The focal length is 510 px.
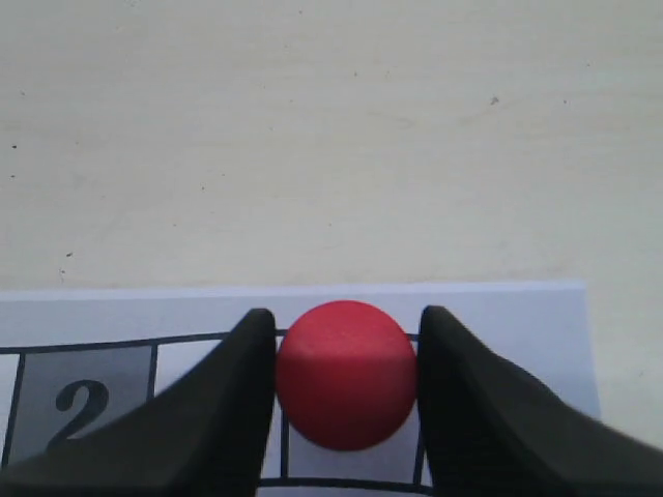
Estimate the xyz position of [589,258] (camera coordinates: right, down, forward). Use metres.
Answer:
(0.089, 0.011, 0.176)

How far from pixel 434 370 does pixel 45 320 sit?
0.142 meters

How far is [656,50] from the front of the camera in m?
0.202

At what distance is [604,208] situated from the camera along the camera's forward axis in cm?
18.1

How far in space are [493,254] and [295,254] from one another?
0.227 feet

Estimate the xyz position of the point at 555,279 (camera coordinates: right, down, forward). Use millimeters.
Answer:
(76, 17, 174)

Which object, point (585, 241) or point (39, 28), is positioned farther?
point (39, 28)

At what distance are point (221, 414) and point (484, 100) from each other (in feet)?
0.541

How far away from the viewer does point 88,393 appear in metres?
0.170

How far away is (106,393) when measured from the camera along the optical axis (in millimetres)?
169

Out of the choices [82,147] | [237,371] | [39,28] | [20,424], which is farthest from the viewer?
[39,28]

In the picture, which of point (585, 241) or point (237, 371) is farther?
point (585, 241)

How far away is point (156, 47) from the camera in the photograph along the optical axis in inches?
8.49

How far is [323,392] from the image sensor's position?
0.382ft

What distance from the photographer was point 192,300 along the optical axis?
17.8 cm

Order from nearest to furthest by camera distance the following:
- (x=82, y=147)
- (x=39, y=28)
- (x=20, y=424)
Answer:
(x=20, y=424), (x=82, y=147), (x=39, y=28)

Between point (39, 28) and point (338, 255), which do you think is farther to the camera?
point (39, 28)

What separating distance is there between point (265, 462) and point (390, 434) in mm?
61

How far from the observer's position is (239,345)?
0.096m

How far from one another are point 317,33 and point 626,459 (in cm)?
19.2

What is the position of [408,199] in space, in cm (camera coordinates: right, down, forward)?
(2.9, -1.0, 18.7)

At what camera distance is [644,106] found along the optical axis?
19.4cm

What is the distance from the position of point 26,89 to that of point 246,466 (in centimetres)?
19.2
